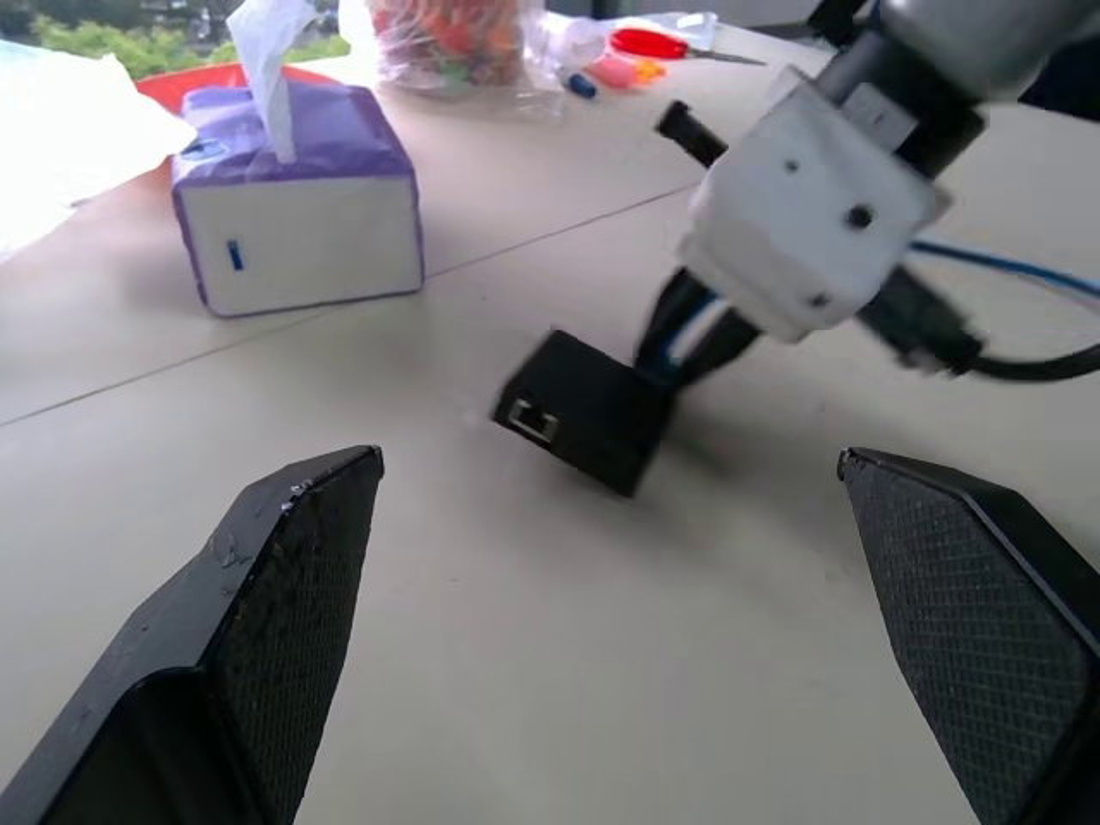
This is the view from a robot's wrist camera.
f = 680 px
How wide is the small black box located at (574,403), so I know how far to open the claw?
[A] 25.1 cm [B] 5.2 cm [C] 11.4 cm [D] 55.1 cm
B

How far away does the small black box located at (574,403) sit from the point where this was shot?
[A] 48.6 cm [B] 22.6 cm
B

